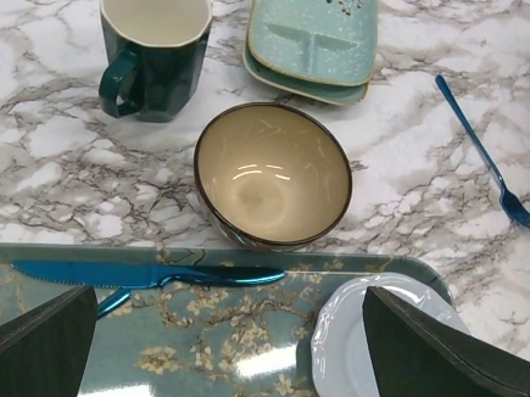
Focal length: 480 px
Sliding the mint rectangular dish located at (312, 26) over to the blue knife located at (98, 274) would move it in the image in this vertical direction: down.
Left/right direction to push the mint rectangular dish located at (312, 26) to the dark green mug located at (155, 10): left.
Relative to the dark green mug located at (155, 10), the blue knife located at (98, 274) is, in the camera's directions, 0.047 meters to the left, 0.203 meters down and 0.013 meters forward.
